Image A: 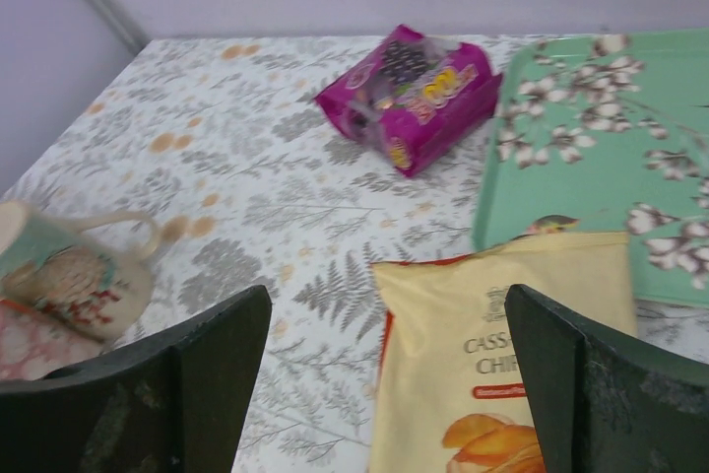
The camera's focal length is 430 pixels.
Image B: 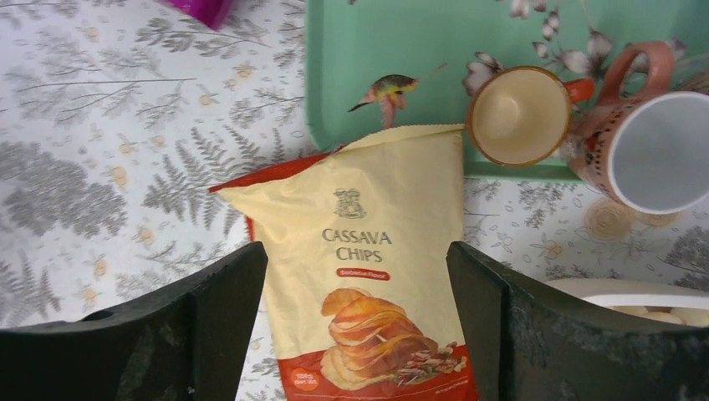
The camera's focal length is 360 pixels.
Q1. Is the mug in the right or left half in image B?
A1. Right

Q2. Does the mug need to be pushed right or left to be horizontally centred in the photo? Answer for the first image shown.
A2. Right

